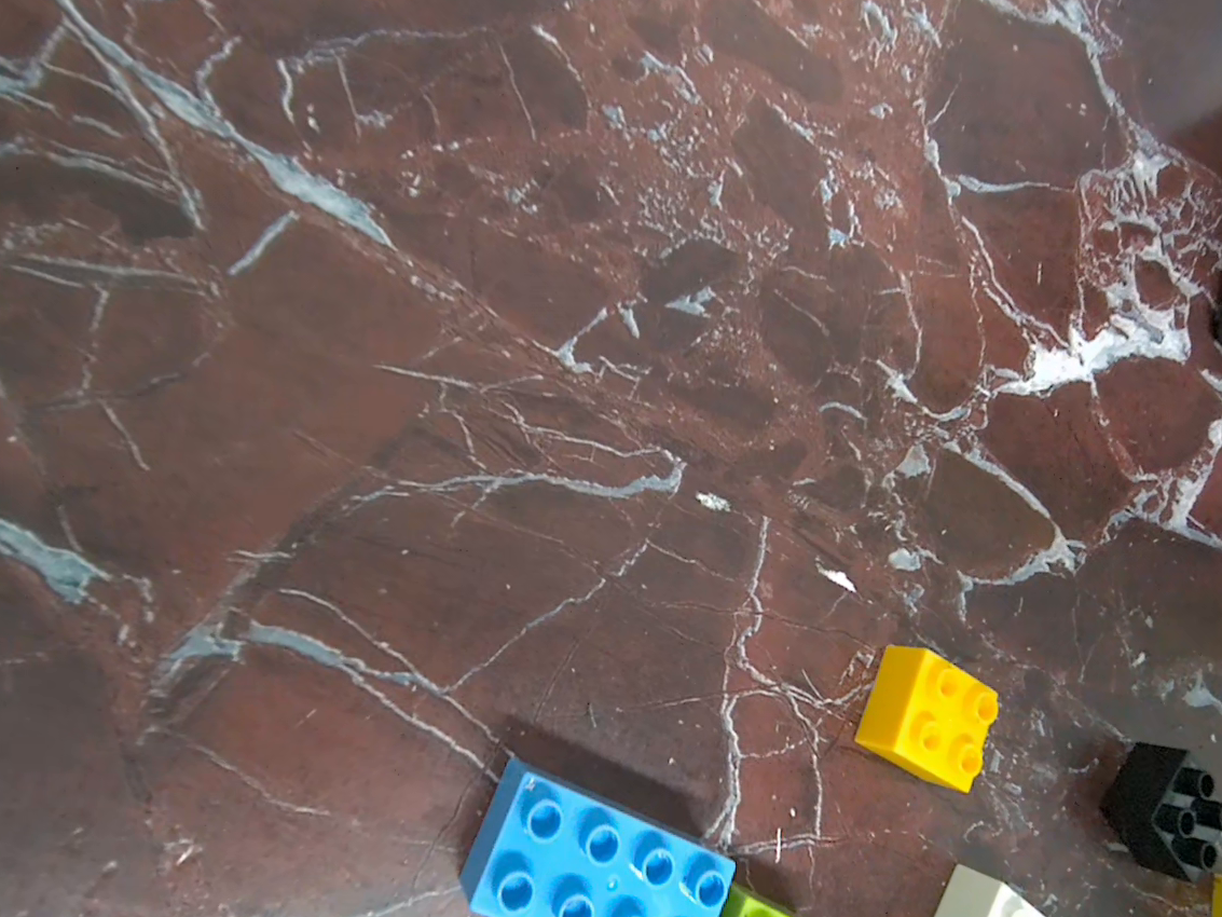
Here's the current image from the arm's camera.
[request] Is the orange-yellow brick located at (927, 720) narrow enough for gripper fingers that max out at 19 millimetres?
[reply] No.
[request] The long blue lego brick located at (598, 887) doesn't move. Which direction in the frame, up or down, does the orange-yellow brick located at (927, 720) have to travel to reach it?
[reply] down
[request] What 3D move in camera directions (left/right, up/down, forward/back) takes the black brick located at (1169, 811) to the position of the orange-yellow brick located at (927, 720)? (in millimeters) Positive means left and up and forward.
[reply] 101, 38, -37
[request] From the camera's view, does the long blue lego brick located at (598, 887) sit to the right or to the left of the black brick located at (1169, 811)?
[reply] left
